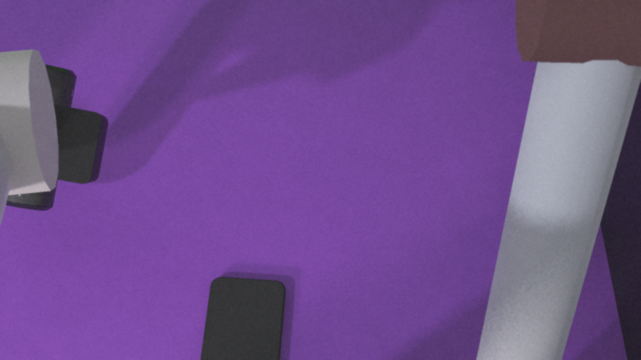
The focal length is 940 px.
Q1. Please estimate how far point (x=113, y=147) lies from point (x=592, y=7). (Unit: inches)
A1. 26.1in

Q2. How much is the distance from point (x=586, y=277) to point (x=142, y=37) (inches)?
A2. 21.8in

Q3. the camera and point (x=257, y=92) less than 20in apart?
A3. no

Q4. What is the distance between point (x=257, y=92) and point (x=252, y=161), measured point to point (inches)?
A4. 3.6in

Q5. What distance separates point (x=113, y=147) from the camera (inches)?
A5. 39.0in

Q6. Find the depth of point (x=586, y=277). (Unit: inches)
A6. 36.5in

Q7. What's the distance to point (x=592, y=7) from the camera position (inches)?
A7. 16.6in

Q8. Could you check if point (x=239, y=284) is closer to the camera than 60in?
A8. yes

